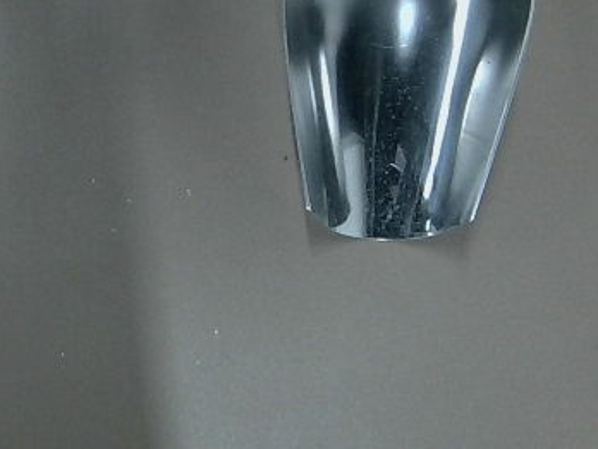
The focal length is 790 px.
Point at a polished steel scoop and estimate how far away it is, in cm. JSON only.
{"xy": [411, 79], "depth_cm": 31.9}
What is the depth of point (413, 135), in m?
0.322
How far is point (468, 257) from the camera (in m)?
0.345
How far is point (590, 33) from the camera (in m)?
0.342
